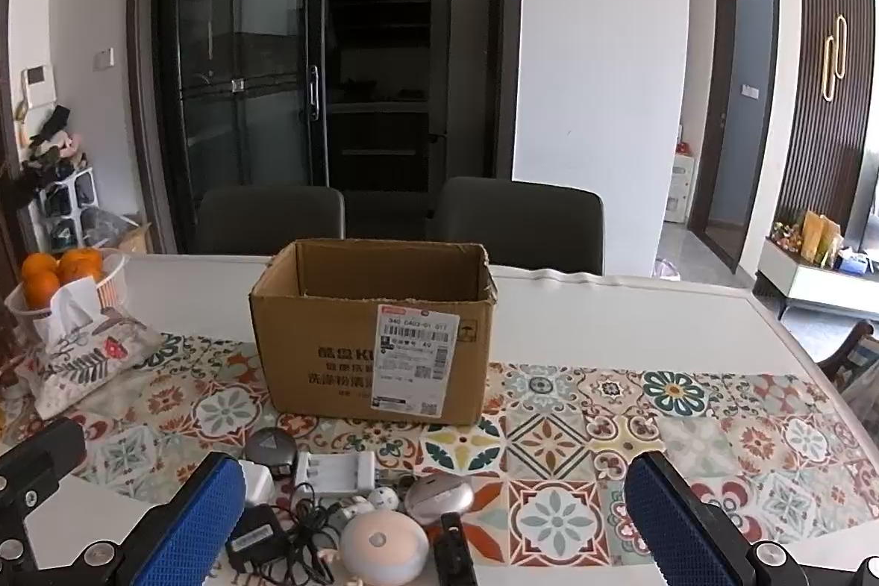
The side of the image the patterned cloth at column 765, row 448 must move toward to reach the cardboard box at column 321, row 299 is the left.
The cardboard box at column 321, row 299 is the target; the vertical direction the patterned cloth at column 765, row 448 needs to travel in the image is up.
